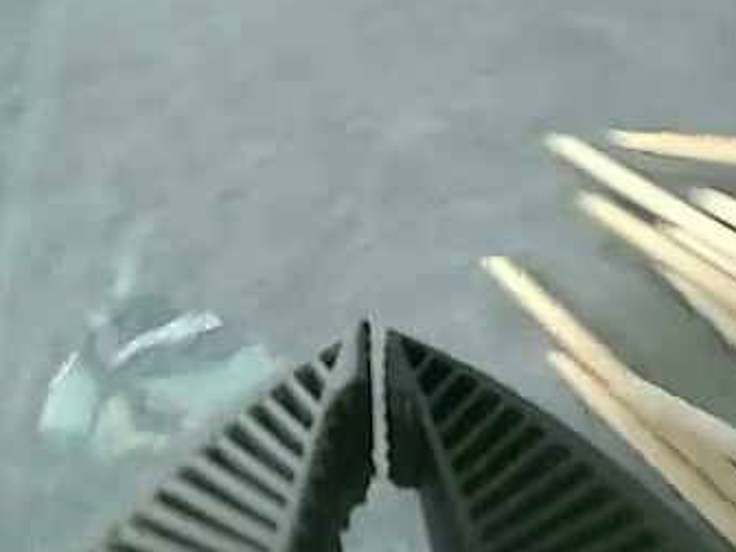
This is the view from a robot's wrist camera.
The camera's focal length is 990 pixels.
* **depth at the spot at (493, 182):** 10 in
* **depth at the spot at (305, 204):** 11 in
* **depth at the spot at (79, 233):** 12 in
